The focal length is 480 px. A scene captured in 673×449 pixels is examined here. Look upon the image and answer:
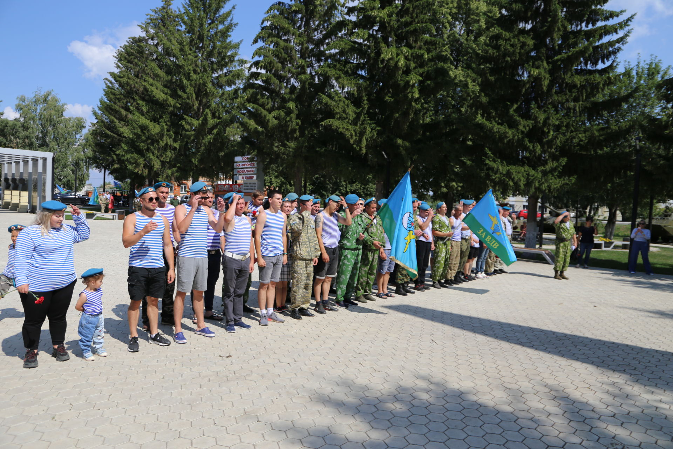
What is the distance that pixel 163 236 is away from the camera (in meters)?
5.71

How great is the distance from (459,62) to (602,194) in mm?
11064

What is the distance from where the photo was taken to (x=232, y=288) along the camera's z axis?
6.61m

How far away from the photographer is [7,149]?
29.3 metres

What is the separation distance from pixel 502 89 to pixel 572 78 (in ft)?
8.76

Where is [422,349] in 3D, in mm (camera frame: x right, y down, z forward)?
(1093, 1599, 6066)

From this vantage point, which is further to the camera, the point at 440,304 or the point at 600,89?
the point at 600,89

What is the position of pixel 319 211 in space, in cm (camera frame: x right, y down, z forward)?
(-29, -23, 824)

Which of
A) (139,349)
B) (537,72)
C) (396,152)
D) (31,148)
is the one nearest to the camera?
(139,349)

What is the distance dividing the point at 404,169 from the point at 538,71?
7.66m

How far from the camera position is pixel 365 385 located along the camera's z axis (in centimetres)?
479

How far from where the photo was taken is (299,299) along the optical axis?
739cm

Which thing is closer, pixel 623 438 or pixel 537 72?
pixel 623 438

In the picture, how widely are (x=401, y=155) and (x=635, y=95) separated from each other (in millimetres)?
10068

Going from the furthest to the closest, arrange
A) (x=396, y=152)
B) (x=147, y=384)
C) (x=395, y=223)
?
(x=396, y=152), (x=395, y=223), (x=147, y=384)

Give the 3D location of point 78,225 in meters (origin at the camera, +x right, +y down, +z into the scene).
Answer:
(-2.95, 0.01, 5.43)

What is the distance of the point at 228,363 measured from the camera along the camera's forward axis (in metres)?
5.32

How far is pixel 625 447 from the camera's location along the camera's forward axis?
145 inches

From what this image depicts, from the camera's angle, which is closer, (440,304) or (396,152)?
(440,304)

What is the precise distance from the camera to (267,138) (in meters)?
27.6

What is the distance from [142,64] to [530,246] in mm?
33870

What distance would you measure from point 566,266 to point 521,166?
278 inches

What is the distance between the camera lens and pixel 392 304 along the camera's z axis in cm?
885
